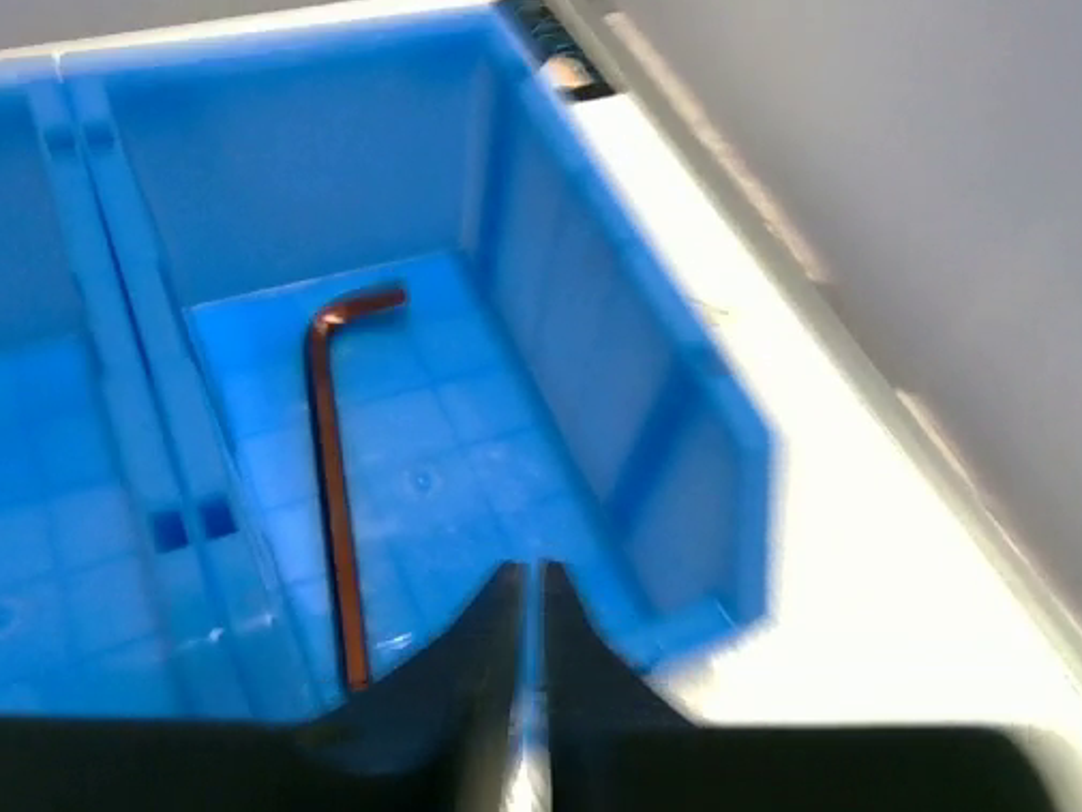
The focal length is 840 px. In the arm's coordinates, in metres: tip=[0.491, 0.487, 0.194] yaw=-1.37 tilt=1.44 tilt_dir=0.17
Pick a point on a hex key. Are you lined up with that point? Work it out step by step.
Hex key: pixel (373, 301)
Spot straight below the gripper: (467, 783)
Offset right in the picture ~ -0.054 m
Offset up in the picture ~ 0.196 m
Picture right, in the arm's axes = (cos(yaw), sin(yaw)) = (cos(-1.37), sin(-1.37)) = (0.199, -0.980)
Picture up, in the arm's axes = (-sin(yaw), cos(yaw)) = (0.980, 0.199)
Move = offset right * picture right + offset up * picture up = -0.054 * (0.199, -0.980) + 0.196 * (0.980, 0.199) = (0.181, 0.092) m
New position = tip + move = (0.491, 0.487) + (0.181, 0.092) = (0.672, 0.579) m
Length of the move = sqrt(0.181**2 + 0.092**2) = 0.203 m
Lined up (within 0.02 m)? 0.203 >= 0.02, so no
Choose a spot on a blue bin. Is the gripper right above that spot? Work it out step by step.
Blue bin: pixel (549, 408)
Spot straight below the gripper: (467, 783)
Offset right in the picture ~ 0.024 m
Offset up in the picture ~ 0.149 m
Picture right, in the arm's axes = (cos(yaw), sin(yaw)) = (cos(-1.37), sin(-1.37)) = (0.199, -0.980)
Picture up, in the arm's axes = (-sin(yaw), cos(yaw)) = (0.980, 0.199)
Move = offset right * picture right + offset up * picture up = 0.024 * (0.199, -0.980) + 0.149 * (0.980, 0.199) = (0.151, 0.006) m
New position = tip + move = (0.491, 0.487) + (0.151, 0.006) = (0.642, 0.493) m
Length of the move = sqrt(0.151**2 + 0.006**2) = 0.151 m
Lined up (within 0.02 m)? 0.151 >= 0.02, so no
